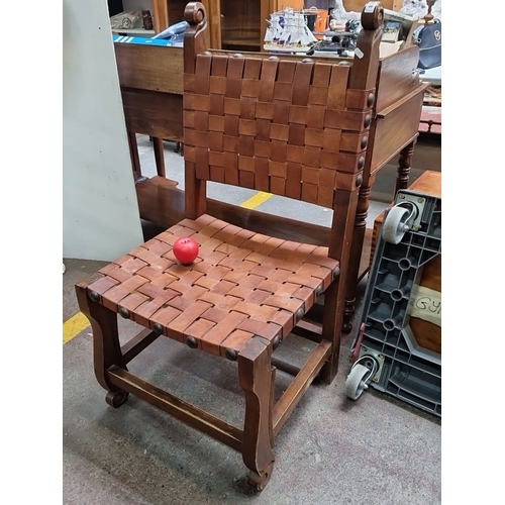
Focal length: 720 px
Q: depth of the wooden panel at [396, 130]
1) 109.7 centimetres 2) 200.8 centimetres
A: 2
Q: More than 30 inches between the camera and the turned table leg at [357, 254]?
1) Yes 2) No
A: 1
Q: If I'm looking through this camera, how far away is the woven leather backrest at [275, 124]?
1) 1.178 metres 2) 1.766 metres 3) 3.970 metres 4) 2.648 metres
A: 2
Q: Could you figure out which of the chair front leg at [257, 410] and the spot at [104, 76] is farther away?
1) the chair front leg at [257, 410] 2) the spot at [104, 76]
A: 2
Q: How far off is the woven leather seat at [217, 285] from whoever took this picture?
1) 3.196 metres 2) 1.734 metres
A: 2
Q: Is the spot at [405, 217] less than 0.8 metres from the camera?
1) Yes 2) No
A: 2
